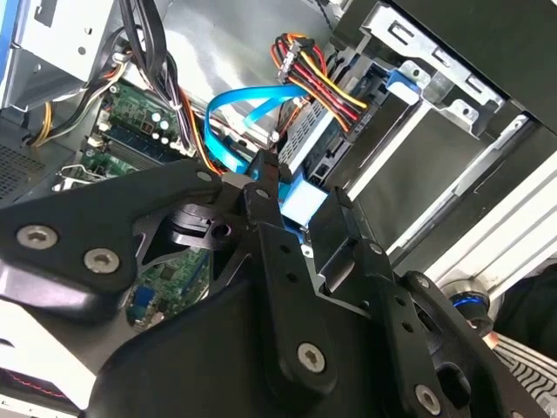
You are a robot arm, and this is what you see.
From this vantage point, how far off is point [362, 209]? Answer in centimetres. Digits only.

31.9

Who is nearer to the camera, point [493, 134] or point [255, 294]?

point [255, 294]

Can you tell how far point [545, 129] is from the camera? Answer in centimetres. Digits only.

17.0

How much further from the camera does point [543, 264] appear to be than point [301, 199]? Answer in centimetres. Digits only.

50.8

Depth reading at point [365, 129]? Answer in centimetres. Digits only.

19.1

